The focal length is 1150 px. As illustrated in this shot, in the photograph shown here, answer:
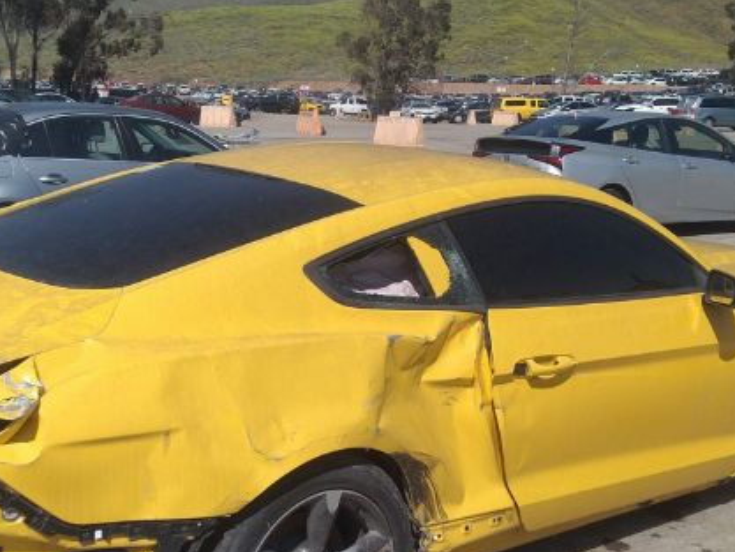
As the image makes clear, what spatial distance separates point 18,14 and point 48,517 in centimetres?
4900

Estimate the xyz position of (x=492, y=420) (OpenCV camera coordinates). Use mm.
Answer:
(394, 457, 3636)

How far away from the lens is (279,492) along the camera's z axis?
10.2ft

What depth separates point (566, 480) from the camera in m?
3.91

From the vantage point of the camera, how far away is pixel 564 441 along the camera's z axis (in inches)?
152

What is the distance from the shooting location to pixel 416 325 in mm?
3459

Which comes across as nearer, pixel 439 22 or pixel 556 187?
pixel 556 187

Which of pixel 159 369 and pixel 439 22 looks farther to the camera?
pixel 439 22

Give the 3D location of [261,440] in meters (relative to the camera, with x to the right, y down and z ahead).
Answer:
(-0.28, 0.43, 3.02)

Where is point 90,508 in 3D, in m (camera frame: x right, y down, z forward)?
(-0.68, 0.57, 2.79)

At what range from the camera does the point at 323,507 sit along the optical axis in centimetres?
324

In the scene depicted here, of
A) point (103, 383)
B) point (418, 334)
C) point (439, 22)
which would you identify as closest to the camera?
point (103, 383)

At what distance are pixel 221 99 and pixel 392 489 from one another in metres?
57.2

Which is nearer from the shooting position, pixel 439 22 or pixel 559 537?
pixel 559 537

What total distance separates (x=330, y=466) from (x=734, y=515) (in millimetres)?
2387

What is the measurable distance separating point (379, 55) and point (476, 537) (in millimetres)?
50686

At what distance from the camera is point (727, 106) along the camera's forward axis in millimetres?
45470

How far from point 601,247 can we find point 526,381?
0.73m

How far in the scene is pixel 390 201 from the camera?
370 centimetres

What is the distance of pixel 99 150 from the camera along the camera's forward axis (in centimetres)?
1019

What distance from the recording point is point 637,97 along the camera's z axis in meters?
57.4

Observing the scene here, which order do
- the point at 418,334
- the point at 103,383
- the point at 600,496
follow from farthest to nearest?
1. the point at 600,496
2. the point at 418,334
3. the point at 103,383

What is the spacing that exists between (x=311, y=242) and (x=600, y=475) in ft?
4.56
